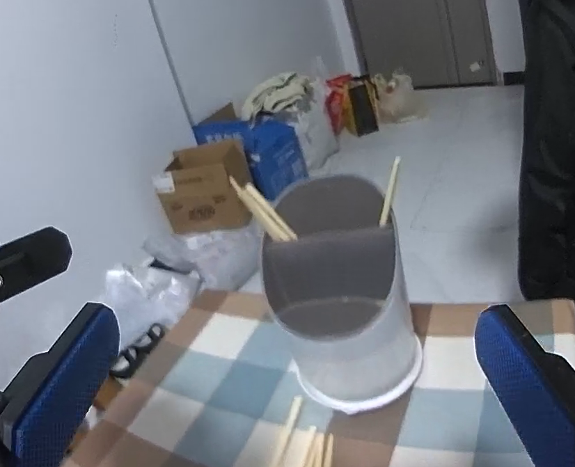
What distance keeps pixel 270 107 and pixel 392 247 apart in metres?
1.309

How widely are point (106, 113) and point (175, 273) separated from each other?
53.5 centimetres

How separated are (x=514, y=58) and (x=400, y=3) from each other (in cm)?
74.4

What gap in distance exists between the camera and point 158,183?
1278mm

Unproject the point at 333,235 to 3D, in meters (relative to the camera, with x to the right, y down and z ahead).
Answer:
(0.036, 0.002, 0.337)

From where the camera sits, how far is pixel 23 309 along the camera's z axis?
1.002m

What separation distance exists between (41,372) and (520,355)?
0.104 meters

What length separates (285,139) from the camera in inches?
59.67

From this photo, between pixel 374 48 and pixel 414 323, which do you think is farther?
pixel 374 48

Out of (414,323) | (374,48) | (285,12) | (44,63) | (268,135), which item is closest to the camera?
(414,323)

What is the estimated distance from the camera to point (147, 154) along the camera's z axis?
1344 millimetres

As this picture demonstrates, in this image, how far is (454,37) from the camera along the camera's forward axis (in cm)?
214.2

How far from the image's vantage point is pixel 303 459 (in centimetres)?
32.5

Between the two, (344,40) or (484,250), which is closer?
(484,250)

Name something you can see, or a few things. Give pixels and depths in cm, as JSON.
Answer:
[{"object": "checked tablecloth", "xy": [204, 395], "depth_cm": 41.5}, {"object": "grey round utensil holder", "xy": [344, 326], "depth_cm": 31.9}]

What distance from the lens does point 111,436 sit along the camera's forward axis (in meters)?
0.383

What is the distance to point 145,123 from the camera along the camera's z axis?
4.341 ft

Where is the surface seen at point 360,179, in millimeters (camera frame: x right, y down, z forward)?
(59, -43, 342)
